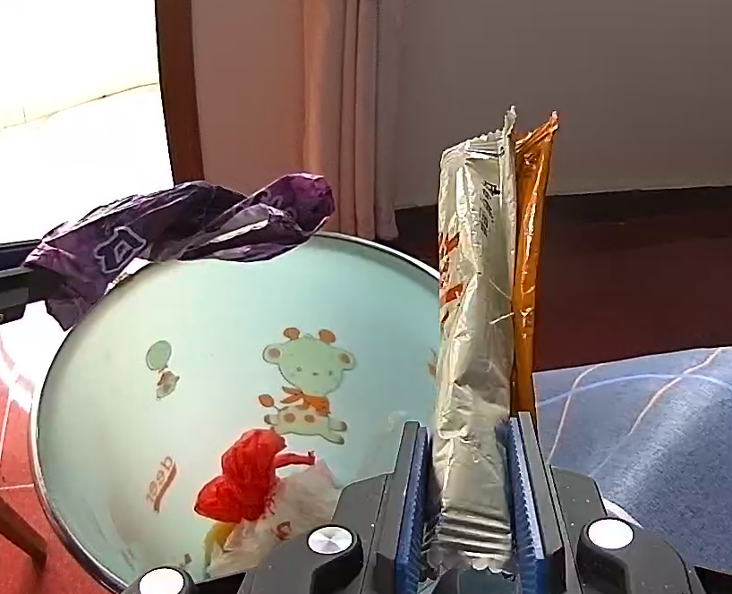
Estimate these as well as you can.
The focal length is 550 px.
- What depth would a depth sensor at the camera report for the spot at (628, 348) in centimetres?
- 109.7 cm
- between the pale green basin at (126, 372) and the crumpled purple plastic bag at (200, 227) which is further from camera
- the pale green basin
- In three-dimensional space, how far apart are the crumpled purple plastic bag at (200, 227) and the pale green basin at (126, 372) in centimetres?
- 11.2 cm
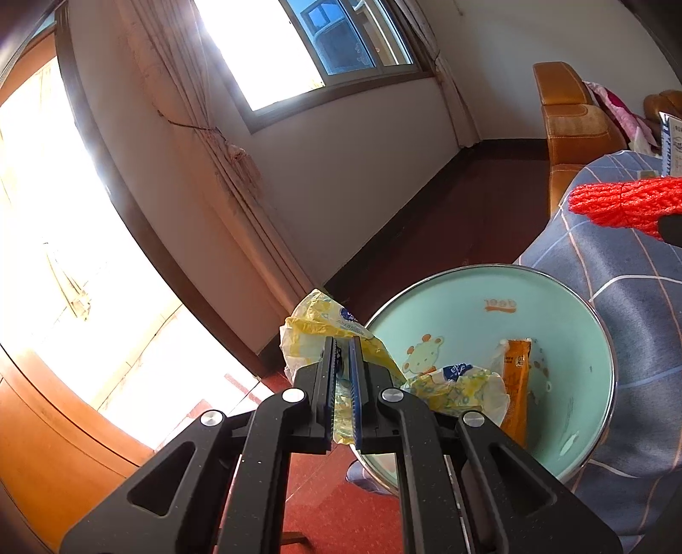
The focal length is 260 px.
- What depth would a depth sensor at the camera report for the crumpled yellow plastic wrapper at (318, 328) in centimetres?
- 13.1 cm
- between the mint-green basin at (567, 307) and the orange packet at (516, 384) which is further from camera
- the orange packet
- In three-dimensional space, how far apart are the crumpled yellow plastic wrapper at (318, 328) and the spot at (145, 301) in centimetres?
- 244.7 cm
